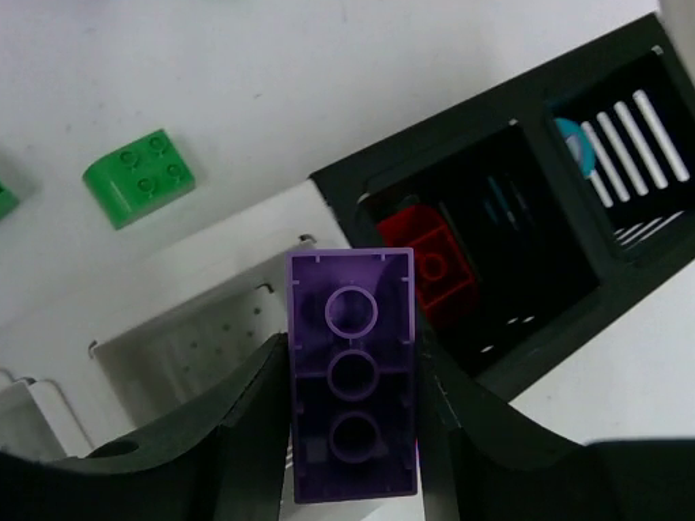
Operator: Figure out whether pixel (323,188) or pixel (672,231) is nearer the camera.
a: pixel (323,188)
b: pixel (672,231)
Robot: a
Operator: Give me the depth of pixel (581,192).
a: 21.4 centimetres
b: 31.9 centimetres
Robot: a
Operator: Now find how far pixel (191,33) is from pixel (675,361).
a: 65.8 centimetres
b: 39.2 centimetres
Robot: b
